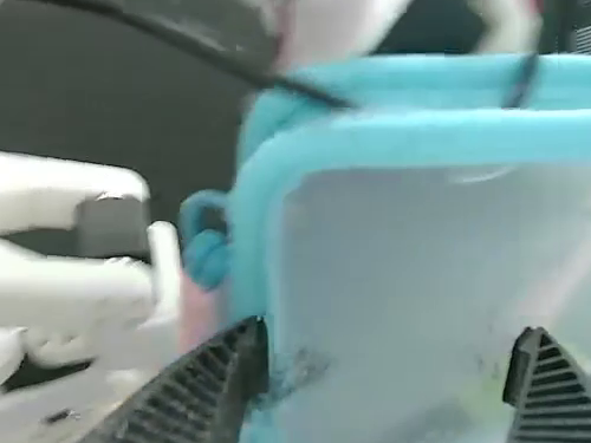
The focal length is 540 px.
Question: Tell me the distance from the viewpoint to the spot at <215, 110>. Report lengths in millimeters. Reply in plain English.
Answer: Estimated at 443 mm.

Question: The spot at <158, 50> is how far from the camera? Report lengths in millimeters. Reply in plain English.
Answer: Depth: 497 mm.

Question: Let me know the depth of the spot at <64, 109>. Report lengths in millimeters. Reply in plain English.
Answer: That's 435 mm.

